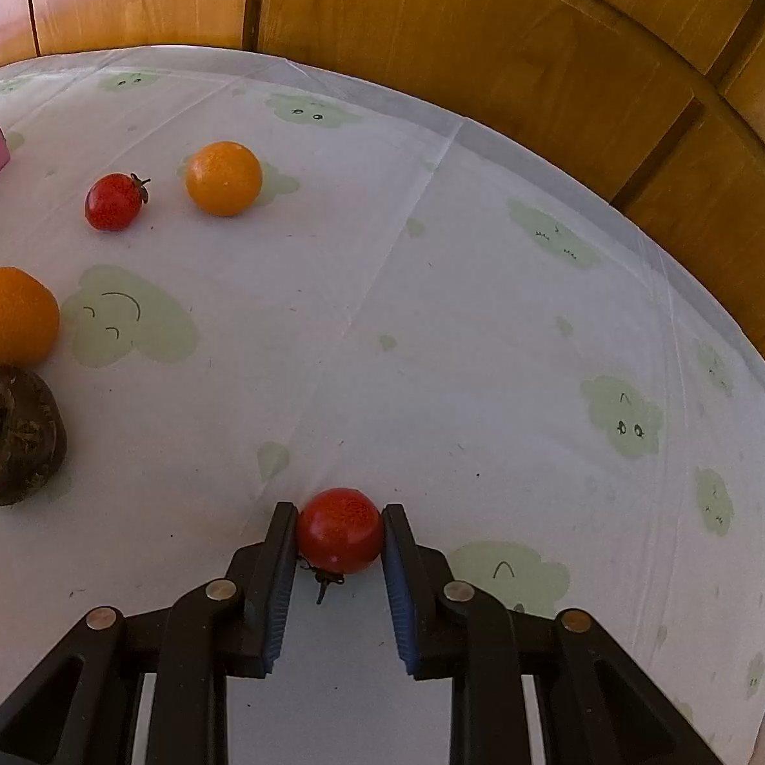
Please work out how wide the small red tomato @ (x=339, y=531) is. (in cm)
2.6 centimeters.
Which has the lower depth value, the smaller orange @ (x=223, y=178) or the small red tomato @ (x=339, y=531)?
The small red tomato.
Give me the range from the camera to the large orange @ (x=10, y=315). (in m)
0.096 meters.
